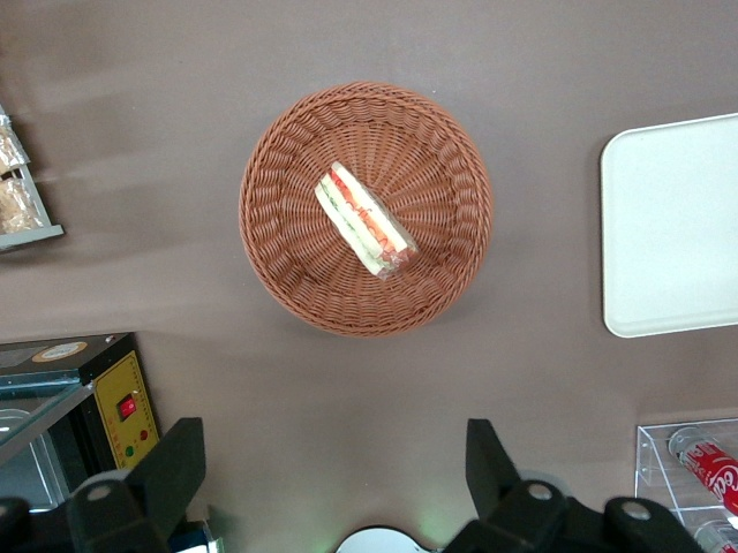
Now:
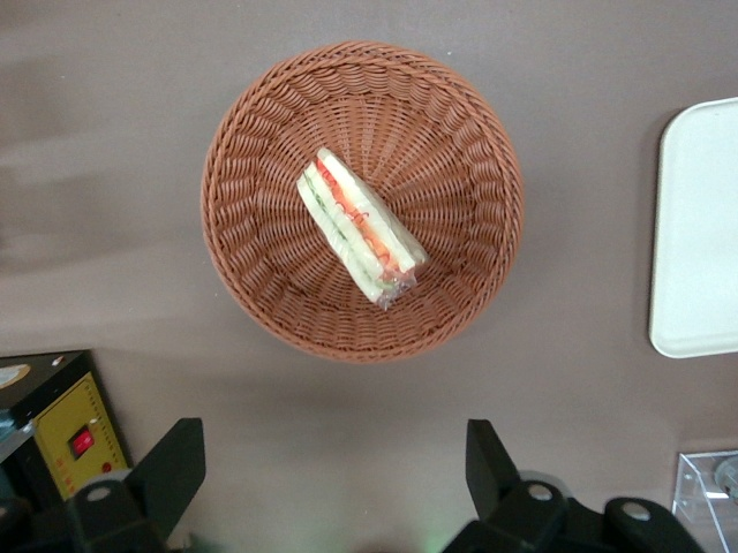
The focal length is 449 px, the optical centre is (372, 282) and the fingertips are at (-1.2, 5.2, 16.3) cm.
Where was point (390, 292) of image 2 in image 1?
[388, 268]
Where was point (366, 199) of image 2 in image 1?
[369, 199]
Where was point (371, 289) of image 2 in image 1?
[374, 265]
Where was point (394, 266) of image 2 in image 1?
[391, 247]
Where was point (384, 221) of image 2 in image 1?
[383, 215]
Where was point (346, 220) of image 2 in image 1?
[354, 215]
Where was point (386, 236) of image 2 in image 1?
[385, 225]
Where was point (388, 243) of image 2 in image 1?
[386, 231]
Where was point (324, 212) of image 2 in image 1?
[336, 210]
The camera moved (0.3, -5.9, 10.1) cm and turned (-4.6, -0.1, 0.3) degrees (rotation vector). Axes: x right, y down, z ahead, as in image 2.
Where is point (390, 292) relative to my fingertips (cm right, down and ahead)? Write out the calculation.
Same point in image 1: (388, 268)
Lens distortion: small
With the camera's turn undone = (388, 268) rotated by (4.6, 0.1, -0.3) degrees = (389, 232)
Shift in y = 232 - 292 = -60 px
Pixels from centre = 232 - 282 = -50 px
Depth = (focal length * move down - pixels from centre * move ahead) / shift = (449 * (-5.9) - (-50) * 10.1) / (-60) = (-2649.1 - (-505)) / (-60) = -2144.1 / (-60) = 35.7 cm
Right of the camera = (x - centre x) * depth / focal length = (390 - 372) * 35.7 / 449 = 1.4 cm
Down from the camera = (y - centre y) * depth / focal length = (292 - 282) * 35.7 / 449 = 0.8 cm
From the fingertips = (right, down, depth) - fingertips = (1.4, 0.8, 35.7) - (-1.2, 5.2, 16.3) = (2.6, -4.4, 19.4) cm
Would closing now pinch that exact spot? no
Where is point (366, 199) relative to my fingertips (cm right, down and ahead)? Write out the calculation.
Same point in image 1: (369, 199)
Lens distortion: small
With the camera's turn undone = (369, 199) rotated by (4.6, 0.1, -0.3) degrees = (369, 161)
Shift in y = 161 - 199 = -38 px
Pixels from centre = 161 - 282 = -121 px
Depth = (focal length * move down - pixels from centre * move ahead) / shift = (449 * (-5.9) - (-121) * 10.1) / (-38) = (-2649.1 - (-1222.1)) / (-38) = -1427 / (-38) = 37.6 cm
Right of the camera = (x - centre x) * depth / focal length = (366 - 372) * 37.6 / 449 = -0.5 cm
Down from the camera = (y - centre y) * depth / focal length = (199 - 282) * 37.6 / 449 = -7.0 cm
From the fingertips = (right, down, depth) - fingertips = (-0.5, -7.0, 37.6) - (-1.2, 5.2, 16.3) = (0.7, -12.2, 21.3) cm
Would closing now pinch that exact spot? no
